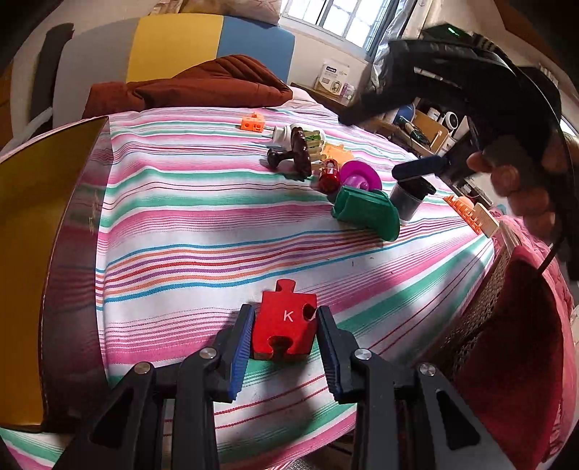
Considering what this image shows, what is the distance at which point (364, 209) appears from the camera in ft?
0.67

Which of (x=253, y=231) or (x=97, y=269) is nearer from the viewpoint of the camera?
(x=97, y=269)

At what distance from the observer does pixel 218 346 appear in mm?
81

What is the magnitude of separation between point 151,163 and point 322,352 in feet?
0.73

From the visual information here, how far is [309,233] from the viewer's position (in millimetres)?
188

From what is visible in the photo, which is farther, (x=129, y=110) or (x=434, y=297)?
(x=129, y=110)

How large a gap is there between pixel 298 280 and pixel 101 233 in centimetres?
15.9

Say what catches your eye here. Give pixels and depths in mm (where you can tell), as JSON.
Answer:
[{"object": "gold box", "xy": [33, 253]}, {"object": "red cylinder", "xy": [329, 175], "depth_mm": 240}, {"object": "striped cloth", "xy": [203, 224], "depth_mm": 157}, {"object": "orange block", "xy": [252, 122], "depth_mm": 321}, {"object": "black cup", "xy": [411, 199], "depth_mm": 234}]

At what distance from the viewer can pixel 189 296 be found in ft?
0.38

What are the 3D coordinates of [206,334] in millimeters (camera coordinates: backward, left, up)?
(-106, 41, -43)

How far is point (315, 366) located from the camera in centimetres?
11.3

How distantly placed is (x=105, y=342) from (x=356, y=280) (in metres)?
0.18

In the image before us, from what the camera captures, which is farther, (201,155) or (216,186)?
(201,155)

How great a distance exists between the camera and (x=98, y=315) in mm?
96

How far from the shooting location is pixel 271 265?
15.3 cm

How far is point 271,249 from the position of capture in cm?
16.2

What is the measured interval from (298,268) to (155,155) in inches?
7.96

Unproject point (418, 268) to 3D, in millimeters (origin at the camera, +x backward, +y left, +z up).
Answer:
(-209, -145, -17)
